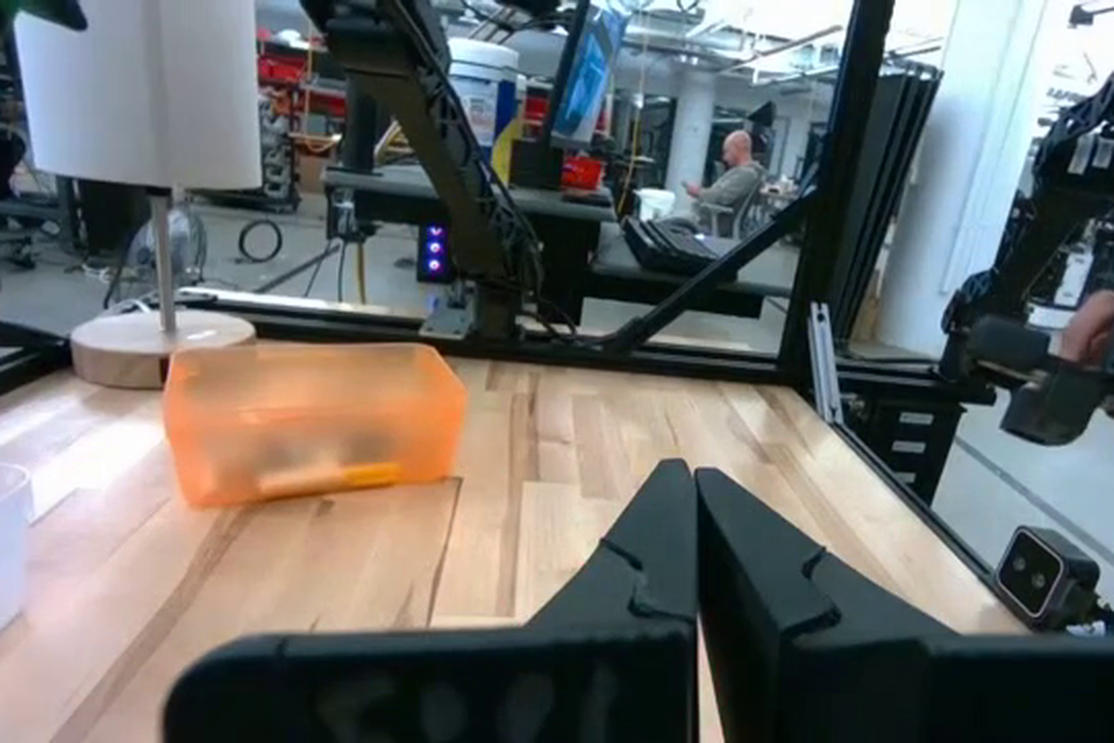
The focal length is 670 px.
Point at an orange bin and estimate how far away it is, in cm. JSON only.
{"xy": [300, 420], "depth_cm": 41.8}
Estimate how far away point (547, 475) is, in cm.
50.2
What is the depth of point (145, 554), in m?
0.35
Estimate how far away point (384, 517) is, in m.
0.42
